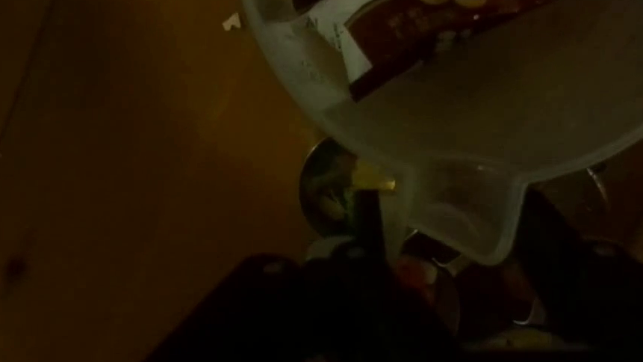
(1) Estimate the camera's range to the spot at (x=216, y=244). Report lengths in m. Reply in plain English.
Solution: The estimated depth of the spot at (x=216, y=244) from the camera is 0.278 m.
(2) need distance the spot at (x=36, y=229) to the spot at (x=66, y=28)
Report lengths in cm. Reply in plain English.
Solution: In the real scene, the spot at (x=36, y=229) and the spot at (x=66, y=28) are separated by 9.6 cm, point to point.
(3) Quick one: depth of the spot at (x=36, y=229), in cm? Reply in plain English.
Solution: In this image, the depth of the spot at (x=36, y=229) is roughly 26.7 cm.
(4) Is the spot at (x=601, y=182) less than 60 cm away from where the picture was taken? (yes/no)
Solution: Yes
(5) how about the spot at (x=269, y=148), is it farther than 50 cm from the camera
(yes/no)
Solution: No
